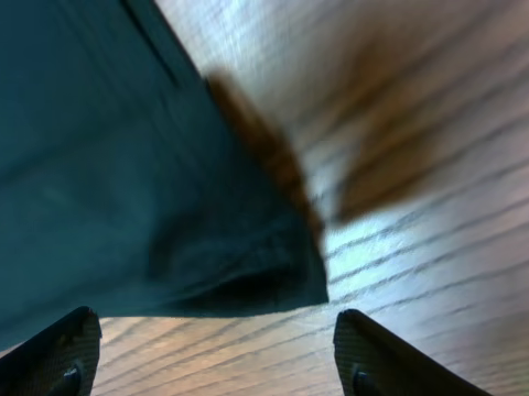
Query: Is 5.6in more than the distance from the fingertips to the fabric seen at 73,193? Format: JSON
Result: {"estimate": true}
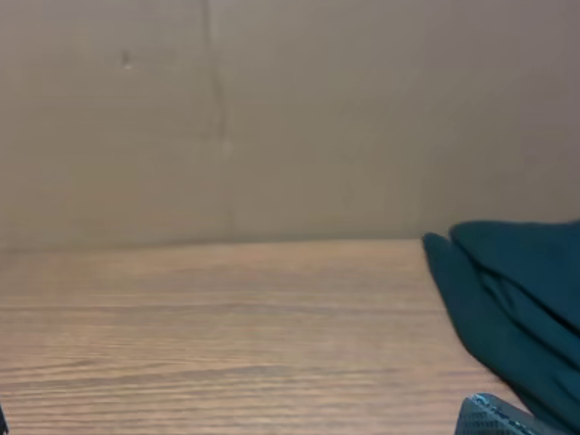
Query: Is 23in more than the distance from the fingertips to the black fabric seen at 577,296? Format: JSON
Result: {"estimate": true}
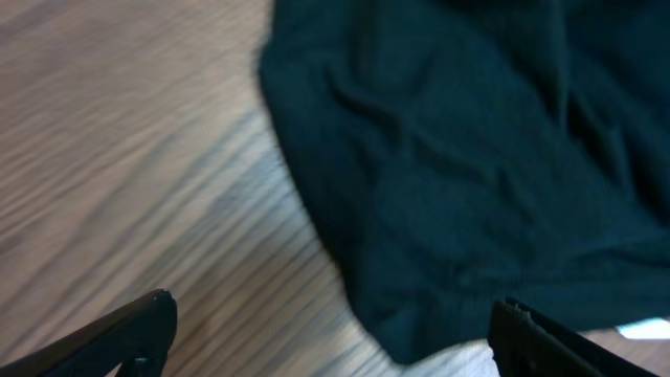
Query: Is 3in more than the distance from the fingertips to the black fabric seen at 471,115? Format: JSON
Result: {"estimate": false}
